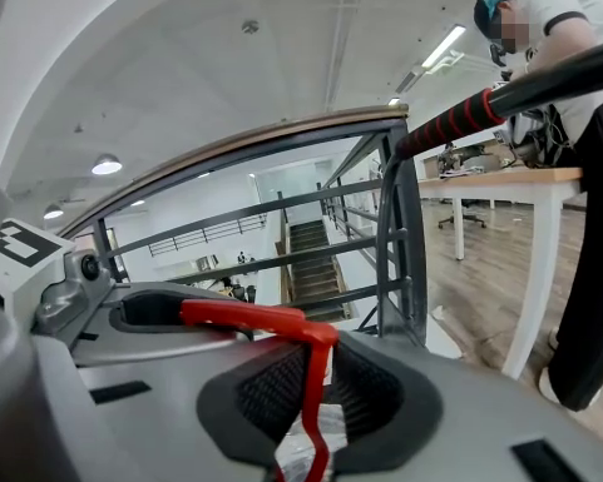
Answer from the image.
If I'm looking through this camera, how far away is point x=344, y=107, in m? 5.06
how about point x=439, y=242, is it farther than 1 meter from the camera yes
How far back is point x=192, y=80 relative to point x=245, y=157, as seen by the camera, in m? 2.22
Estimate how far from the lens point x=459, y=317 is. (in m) 0.83
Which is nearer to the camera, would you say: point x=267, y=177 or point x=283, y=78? point x=283, y=78
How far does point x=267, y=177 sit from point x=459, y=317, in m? 7.26
